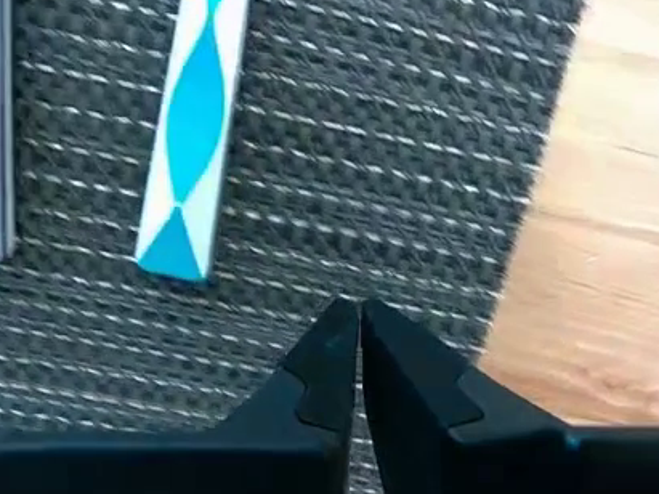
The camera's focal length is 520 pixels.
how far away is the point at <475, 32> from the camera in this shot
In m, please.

0.117 meters

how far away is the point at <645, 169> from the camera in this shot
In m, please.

0.129 meters

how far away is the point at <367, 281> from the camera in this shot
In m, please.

0.129 meters

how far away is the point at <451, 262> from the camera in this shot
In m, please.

0.130 meters

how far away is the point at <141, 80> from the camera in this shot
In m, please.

0.113 meters

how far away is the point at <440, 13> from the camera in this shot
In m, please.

0.116 meters

